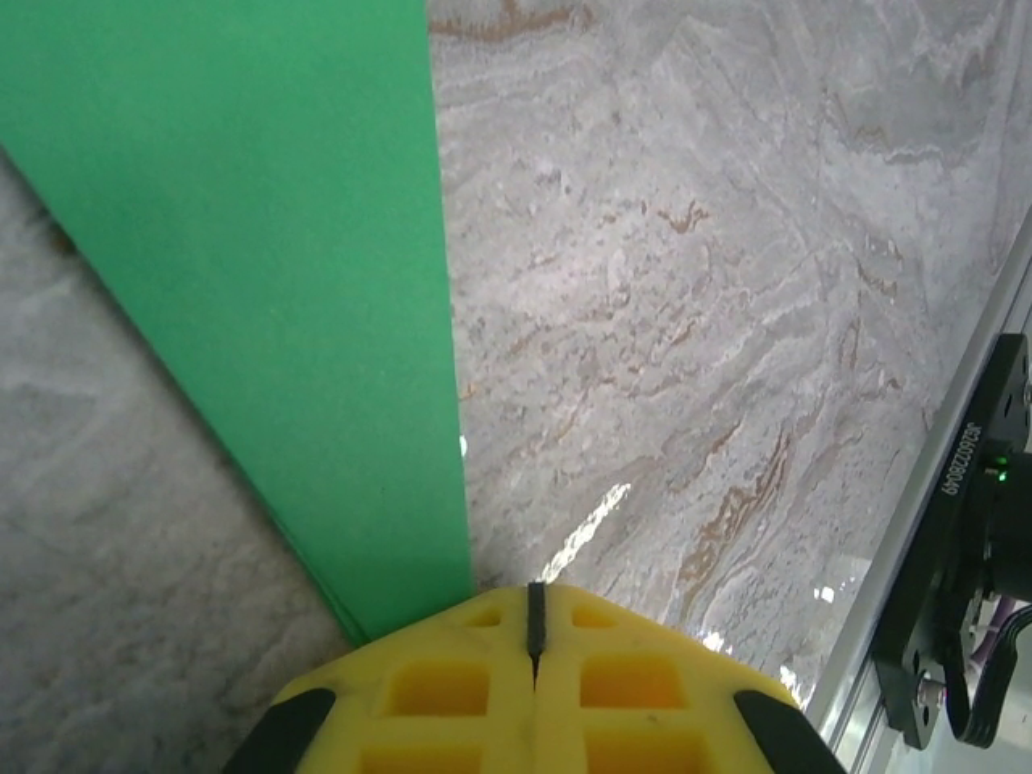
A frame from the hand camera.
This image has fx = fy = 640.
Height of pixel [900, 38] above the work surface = 0 mm
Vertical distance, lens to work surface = 68 mm
